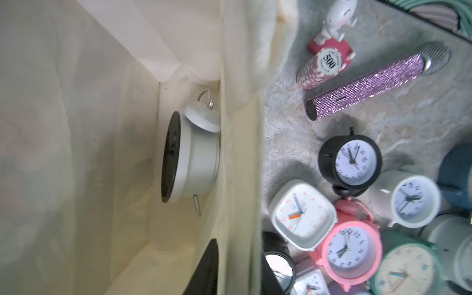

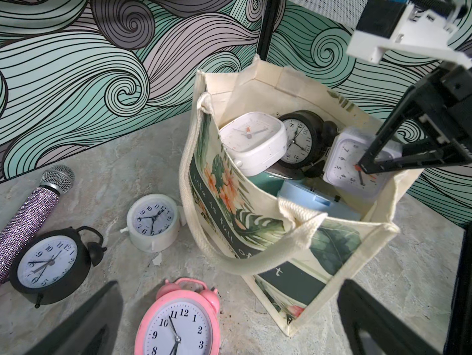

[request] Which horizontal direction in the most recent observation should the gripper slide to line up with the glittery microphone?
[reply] left
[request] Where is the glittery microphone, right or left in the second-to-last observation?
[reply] right
